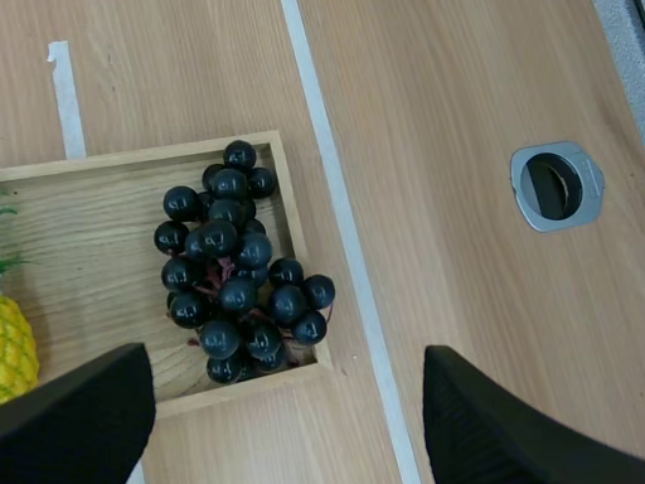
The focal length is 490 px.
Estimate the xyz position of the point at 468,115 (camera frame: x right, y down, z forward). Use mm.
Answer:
(115, -100, 378)

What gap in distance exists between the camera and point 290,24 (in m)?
0.36

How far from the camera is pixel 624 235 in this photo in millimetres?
386

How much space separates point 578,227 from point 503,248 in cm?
7.1

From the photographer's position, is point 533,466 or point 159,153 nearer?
point 533,466

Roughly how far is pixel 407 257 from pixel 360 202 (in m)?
0.05

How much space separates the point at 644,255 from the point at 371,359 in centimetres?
24.6

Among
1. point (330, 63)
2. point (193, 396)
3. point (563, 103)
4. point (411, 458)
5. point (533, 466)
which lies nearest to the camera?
point (533, 466)

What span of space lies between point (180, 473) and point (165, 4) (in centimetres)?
31.7

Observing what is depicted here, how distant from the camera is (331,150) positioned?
354mm

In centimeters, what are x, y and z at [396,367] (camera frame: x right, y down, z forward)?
(5.1, 8.6, 33.5)

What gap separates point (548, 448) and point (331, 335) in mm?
269

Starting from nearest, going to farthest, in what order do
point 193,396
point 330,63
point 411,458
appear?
point 193,396, point 411,458, point 330,63

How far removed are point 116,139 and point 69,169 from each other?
0.140ft

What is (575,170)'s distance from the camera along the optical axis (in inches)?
15.32

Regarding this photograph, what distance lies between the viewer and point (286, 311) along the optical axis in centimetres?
27.0

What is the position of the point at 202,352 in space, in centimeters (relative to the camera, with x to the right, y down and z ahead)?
(-7.5, 6.9, 30.9)

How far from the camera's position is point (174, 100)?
34.1 centimetres

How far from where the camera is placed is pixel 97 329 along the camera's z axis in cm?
30.1

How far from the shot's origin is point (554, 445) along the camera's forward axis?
67 millimetres

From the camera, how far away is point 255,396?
0.32m

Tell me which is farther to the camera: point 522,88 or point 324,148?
point 522,88
